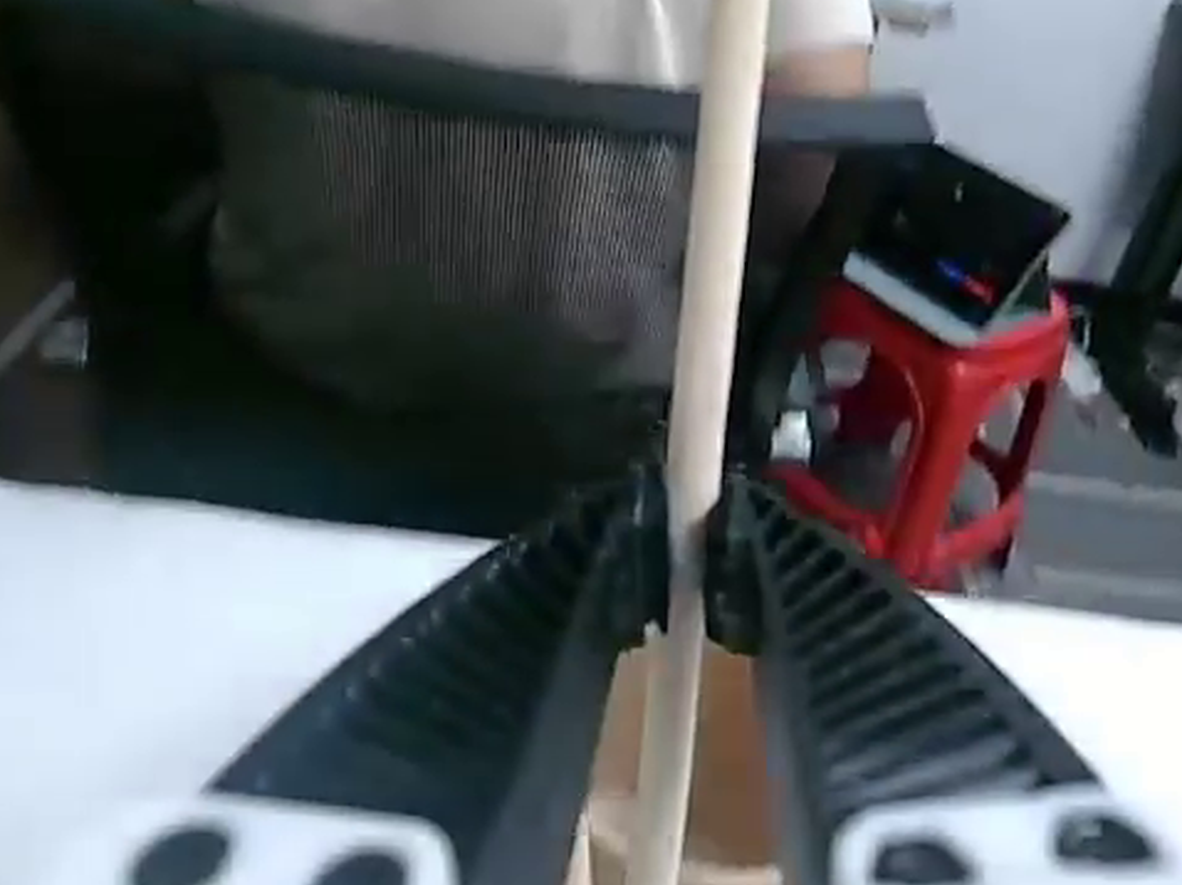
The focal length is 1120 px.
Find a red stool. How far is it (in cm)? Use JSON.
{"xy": [940, 389], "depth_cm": 131.0}
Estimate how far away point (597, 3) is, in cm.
60.6
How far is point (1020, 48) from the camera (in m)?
2.02
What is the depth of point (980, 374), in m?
1.31
